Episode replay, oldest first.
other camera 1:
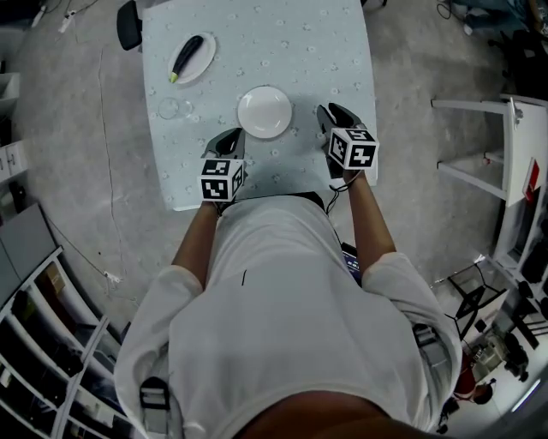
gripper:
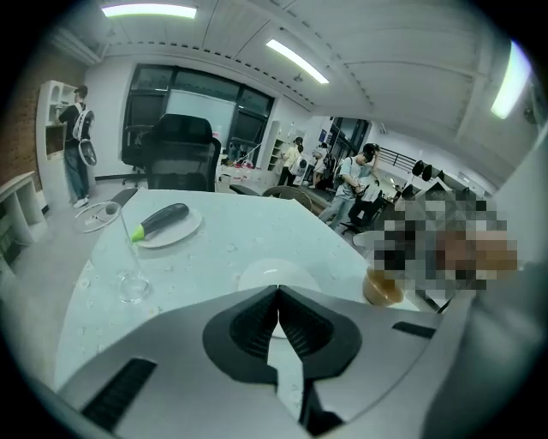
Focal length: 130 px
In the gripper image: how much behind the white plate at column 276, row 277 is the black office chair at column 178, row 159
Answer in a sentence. My estimate is 39.7 centimetres.
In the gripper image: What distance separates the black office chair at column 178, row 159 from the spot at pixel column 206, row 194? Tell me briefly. 47.2 centimetres
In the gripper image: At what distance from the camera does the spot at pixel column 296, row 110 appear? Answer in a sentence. The camera is 302.1 centimetres from the spot at pixel column 296, row 110.
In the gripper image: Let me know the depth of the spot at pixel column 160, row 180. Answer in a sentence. It's about 60.9 centimetres away.
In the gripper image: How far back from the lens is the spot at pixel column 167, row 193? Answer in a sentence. It's 37.3 centimetres away.
